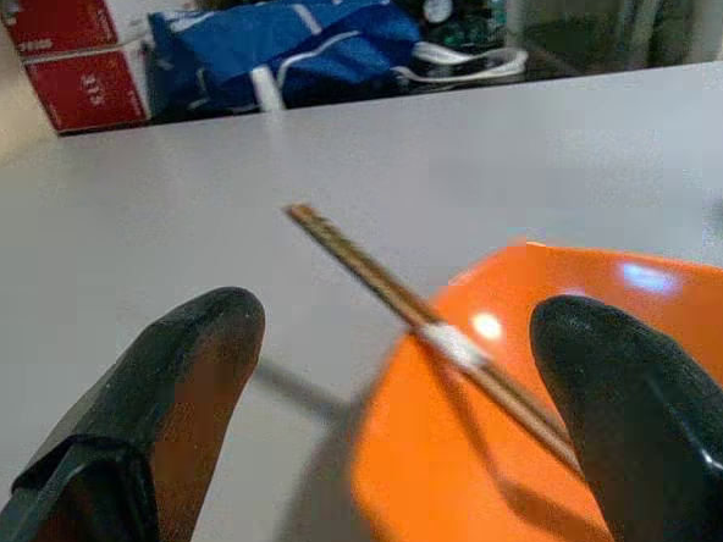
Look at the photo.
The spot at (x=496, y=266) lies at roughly 23.7 centimetres from the camera.
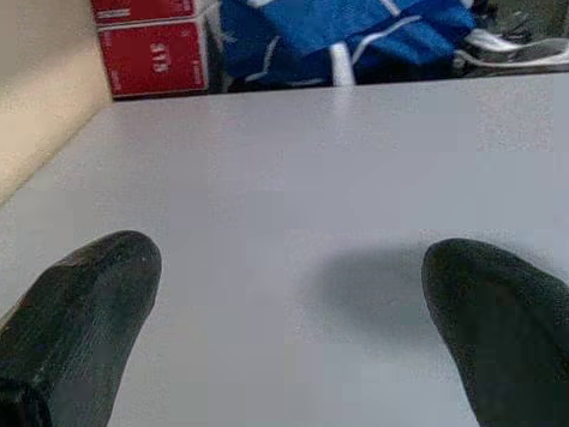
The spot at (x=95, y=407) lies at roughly 7.2 centimetres from the camera.
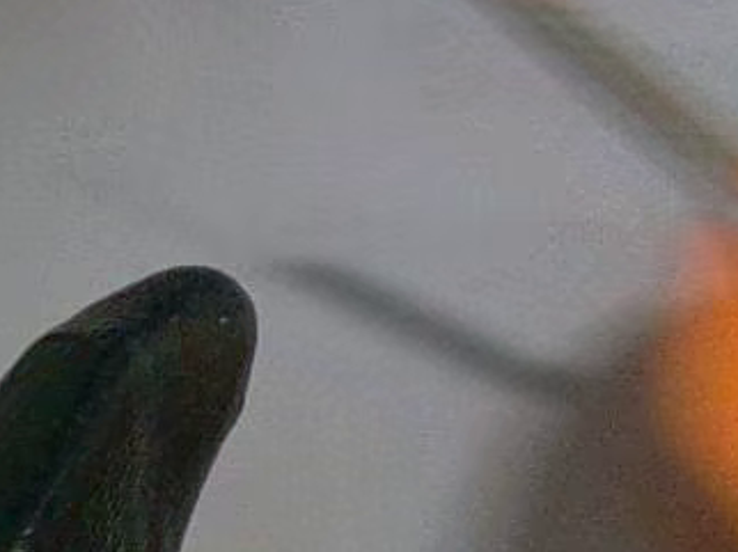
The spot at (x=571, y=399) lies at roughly 24.7 centimetres from the camera.
